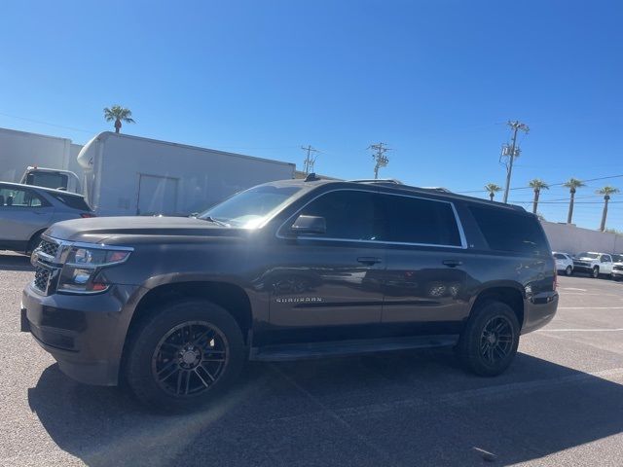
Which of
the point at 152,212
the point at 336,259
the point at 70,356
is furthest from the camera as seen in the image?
the point at 152,212

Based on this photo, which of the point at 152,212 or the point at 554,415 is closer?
the point at 554,415

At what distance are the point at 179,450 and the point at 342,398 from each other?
1.68m

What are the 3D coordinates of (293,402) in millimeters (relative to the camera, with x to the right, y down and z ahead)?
(-155, 1450, 4391)

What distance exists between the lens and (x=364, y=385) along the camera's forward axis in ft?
16.4

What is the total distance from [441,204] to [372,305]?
1.56 m

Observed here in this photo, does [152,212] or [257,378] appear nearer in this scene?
[257,378]

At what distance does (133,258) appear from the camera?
3.65 meters

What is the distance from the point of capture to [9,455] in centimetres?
308

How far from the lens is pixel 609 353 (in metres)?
7.79

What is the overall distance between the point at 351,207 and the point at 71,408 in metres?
2.87

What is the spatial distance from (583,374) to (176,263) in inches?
209

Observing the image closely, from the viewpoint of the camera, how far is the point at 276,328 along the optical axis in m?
4.26

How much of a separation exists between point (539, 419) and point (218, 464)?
2.97 metres

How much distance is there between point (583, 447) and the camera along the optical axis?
13.5ft

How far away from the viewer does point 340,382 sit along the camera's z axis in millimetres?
5008

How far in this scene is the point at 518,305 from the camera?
20.2 ft

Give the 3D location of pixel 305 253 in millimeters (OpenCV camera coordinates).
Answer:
(-54, 169, 4340)

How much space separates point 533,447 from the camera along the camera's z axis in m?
3.98

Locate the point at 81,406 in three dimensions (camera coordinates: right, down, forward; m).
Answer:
(-1.74, 1.31, 3.86)

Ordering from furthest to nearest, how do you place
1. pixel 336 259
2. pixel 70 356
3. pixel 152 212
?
pixel 152 212
pixel 336 259
pixel 70 356

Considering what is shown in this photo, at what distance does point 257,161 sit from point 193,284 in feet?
41.2

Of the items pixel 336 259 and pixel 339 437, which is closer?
pixel 339 437
